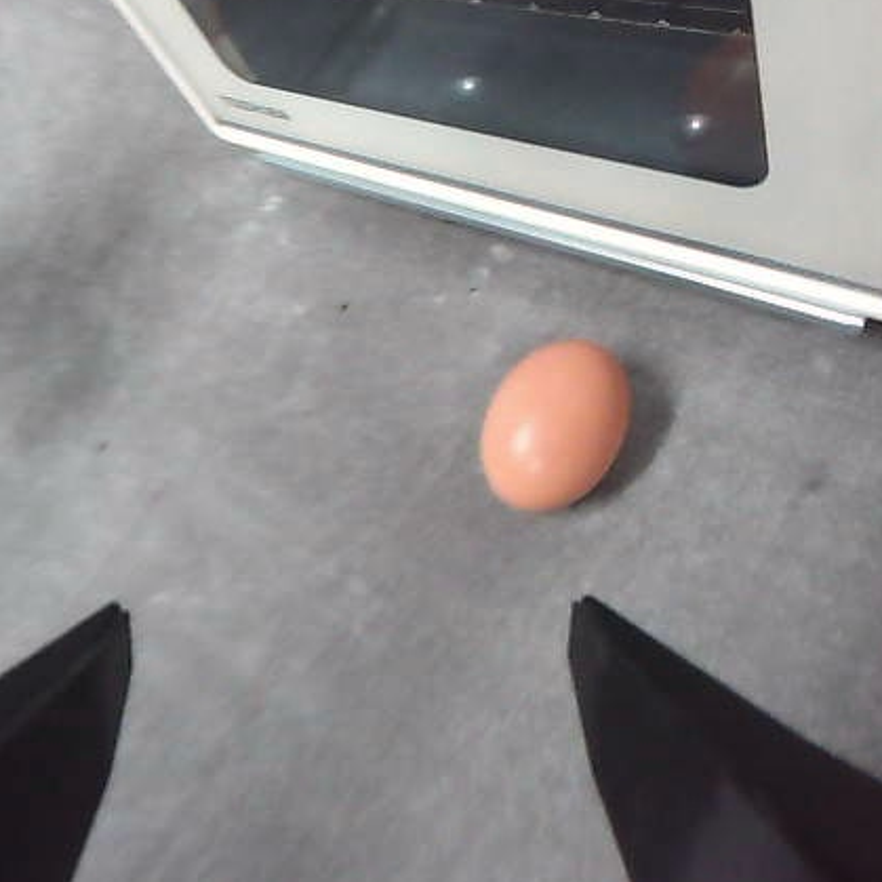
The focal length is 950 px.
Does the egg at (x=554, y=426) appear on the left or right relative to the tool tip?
right
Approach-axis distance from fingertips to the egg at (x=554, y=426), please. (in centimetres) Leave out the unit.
17
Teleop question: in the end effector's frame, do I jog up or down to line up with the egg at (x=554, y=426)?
down
